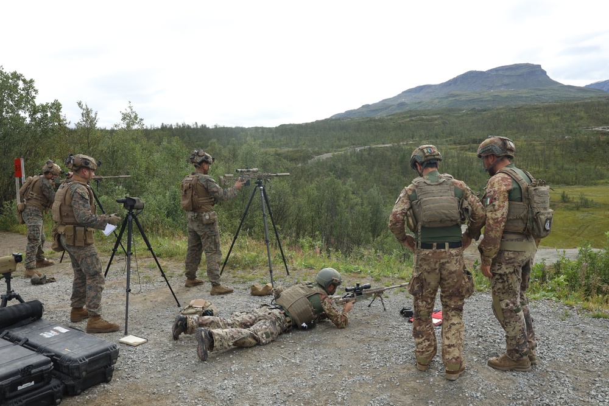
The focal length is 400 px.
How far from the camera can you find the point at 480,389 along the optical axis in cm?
415

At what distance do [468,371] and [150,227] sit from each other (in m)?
12.0

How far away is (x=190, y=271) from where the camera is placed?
811 cm

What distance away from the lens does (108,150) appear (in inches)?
742

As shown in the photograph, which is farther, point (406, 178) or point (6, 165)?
point (406, 178)

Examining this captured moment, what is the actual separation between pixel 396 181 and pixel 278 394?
207ft

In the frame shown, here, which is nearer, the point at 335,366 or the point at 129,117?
the point at 335,366

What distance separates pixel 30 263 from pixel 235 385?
7329 millimetres

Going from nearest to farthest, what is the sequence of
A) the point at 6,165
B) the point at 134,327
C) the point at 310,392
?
1. the point at 310,392
2. the point at 134,327
3. the point at 6,165

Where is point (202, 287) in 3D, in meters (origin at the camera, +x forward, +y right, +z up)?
(8.12, -2.09, -1.73)

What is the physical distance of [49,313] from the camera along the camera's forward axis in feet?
22.4

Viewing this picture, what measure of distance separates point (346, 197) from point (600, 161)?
6186 centimetres

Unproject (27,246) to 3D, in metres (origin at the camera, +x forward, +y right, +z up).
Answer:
(9.23, -6.43, -1.02)

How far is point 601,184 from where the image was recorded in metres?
64.3

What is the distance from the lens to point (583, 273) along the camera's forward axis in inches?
311

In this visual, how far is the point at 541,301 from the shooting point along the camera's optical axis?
22.9 feet

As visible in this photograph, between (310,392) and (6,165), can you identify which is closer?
(310,392)

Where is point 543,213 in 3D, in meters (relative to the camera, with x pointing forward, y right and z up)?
(4.21, 2.53, -0.12)

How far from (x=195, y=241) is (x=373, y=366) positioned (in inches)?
176

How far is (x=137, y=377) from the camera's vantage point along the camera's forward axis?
462cm

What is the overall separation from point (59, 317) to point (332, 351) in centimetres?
468

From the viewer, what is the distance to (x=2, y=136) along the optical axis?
15.6m

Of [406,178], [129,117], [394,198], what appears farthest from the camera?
[406,178]
